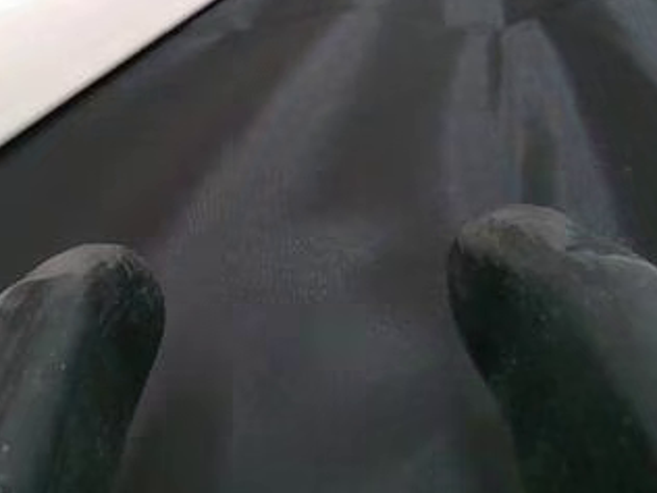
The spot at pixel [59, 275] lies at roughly 9 cm from the camera.
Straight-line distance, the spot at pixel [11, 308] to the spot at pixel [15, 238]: 9 cm.
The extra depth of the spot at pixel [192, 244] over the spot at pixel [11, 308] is 8 cm.
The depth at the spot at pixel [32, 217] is 17 cm.
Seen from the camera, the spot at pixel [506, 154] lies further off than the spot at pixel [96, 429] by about 10 cm.
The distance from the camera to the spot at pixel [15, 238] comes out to 16 cm.
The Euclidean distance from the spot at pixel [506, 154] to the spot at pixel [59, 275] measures 11 cm.
